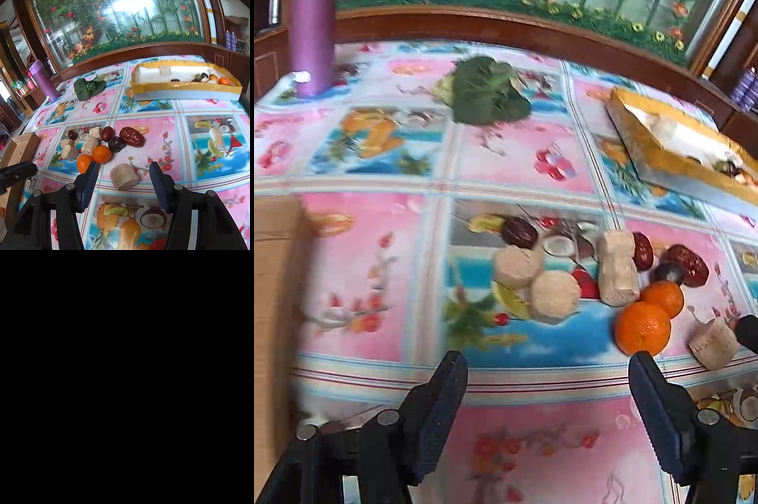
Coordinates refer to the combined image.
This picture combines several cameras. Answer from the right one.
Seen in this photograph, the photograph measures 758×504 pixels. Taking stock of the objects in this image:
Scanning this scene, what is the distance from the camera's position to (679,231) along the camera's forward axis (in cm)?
26.5

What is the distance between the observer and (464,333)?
0.172 metres

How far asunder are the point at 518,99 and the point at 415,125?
0.442 ft

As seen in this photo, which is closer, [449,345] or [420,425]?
[420,425]

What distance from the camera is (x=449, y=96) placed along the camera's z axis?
11.86 inches

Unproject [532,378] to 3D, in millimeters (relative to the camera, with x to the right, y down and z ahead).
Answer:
(14, 72, 162)

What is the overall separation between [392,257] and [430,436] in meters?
0.138

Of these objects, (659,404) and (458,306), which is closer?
(659,404)

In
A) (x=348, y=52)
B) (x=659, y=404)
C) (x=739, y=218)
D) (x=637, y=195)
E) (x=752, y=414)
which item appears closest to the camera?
(x=659, y=404)

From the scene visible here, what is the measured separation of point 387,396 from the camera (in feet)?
0.464

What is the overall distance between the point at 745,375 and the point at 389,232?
30.4 cm

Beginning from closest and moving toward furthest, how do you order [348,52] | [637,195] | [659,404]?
[659,404] → [637,195] → [348,52]

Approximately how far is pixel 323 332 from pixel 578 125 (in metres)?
0.348

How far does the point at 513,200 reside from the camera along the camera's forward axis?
0.243m

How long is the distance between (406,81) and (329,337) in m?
0.348

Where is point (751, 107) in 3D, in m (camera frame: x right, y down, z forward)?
(1.128, -0.736, 0.980)

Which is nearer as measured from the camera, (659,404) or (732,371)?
(659,404)

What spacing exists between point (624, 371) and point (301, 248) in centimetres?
22.4

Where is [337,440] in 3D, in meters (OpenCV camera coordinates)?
(-0.053, 0.054, 0.068)

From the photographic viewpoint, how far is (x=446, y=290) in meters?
0.187

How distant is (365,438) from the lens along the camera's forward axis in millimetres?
67

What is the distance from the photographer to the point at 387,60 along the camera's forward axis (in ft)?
1.257

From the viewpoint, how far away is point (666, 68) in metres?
1.028
